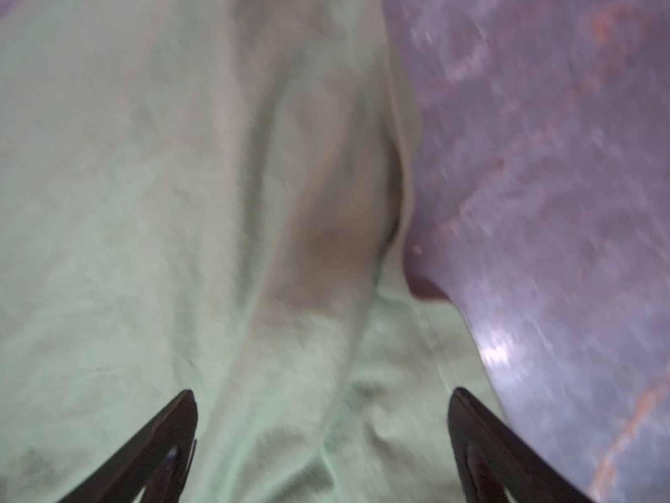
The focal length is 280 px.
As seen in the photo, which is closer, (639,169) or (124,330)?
(639,169)

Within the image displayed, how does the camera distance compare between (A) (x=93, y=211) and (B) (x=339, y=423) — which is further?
(A) (x=93, y=211)

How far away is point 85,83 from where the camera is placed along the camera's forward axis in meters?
0.187

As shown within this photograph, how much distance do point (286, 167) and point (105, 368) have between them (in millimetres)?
190

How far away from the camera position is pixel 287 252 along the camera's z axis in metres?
0.166

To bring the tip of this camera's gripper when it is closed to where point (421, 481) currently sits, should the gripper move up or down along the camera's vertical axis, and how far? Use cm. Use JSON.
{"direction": "down", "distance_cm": 6.9}

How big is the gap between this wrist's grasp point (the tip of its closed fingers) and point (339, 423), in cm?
8.5

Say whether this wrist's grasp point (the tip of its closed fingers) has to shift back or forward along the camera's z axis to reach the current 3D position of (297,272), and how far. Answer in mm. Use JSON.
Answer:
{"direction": "forward", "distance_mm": 70}

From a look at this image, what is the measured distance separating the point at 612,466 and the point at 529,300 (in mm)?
81

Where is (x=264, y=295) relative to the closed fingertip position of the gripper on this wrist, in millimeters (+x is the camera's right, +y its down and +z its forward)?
(-37, -24, 74)

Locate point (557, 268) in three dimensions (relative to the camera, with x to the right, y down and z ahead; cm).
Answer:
(10.6, 0.8, 14.1)

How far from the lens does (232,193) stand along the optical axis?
16.9 cm

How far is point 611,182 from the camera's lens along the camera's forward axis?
0.443 ft

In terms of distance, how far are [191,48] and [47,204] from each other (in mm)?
156

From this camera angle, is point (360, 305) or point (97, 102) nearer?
point (360, 305)

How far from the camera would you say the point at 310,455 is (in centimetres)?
17.0

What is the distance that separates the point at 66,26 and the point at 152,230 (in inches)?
6.11

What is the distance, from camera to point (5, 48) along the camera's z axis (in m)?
0.200

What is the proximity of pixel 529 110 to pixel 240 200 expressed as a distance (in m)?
0.157

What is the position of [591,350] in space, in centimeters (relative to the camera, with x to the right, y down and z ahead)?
(12.0, 4.3, 14.1)

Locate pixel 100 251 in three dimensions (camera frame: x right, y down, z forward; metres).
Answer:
(-0.168, 0.000, 0.192)

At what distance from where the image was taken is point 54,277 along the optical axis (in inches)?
7.94

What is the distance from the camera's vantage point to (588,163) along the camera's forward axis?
0.136m

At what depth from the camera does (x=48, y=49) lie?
19.2 centimetres

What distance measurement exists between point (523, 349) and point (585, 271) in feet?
0.145
